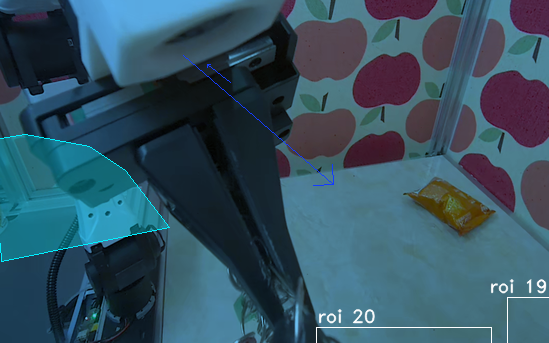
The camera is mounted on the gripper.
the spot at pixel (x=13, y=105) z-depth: 67.2 cm
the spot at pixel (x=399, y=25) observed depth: 73.9 cm
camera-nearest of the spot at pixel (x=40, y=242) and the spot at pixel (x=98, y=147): The spot at pixel (x=98, y=147)
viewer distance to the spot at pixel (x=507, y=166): 74.6 cm
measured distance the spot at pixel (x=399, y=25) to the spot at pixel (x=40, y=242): 83.4 cm
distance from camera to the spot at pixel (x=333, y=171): 83.7 cm
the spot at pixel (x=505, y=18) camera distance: 69.1 cm
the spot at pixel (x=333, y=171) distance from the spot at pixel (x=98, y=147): 75.4 cm
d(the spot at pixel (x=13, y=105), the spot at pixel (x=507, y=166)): 103.4 cm
